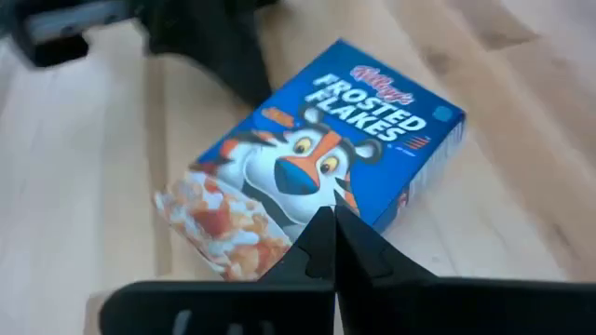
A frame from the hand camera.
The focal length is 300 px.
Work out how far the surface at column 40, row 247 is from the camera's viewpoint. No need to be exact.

161 millimetres

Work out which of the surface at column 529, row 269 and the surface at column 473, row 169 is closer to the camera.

the surface at column 529, row 269

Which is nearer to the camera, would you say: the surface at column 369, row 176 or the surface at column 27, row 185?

the surface at column 369, row 176

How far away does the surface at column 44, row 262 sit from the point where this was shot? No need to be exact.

157 millimetres

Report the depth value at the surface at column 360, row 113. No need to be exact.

144 millimetres

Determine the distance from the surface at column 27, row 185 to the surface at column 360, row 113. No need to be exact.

203 millimetres

